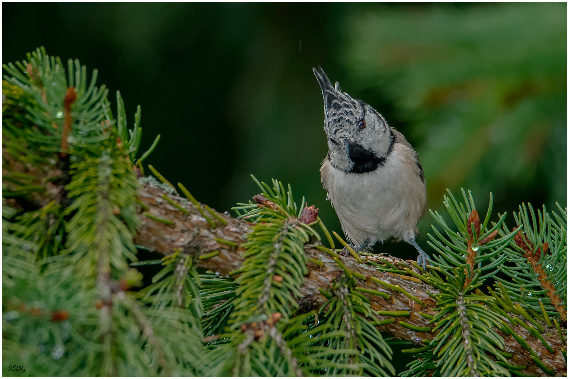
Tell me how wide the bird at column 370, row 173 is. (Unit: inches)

1.5

